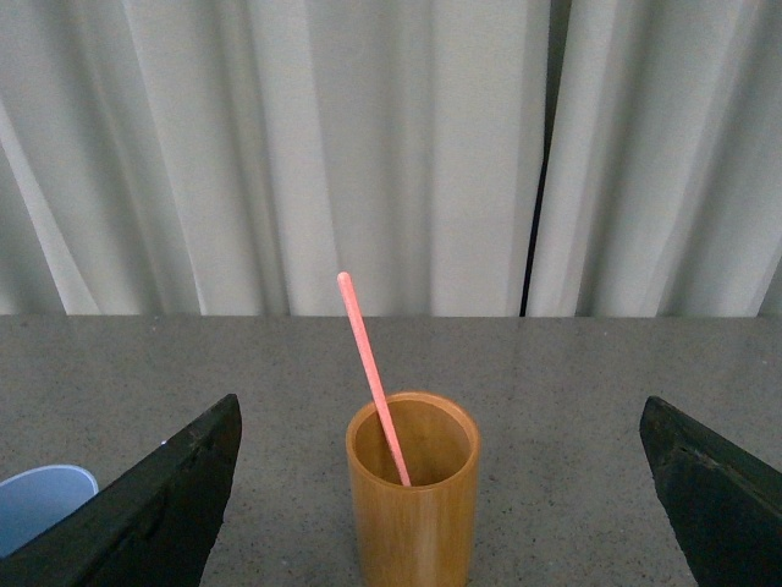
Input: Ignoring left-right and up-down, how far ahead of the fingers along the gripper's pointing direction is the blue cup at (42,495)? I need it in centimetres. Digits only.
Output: 12.7
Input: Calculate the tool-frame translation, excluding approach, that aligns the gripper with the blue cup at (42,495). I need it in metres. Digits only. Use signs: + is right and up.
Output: [-0.232, -0.193]
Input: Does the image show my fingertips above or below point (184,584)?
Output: above
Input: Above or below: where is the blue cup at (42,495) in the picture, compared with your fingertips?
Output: below
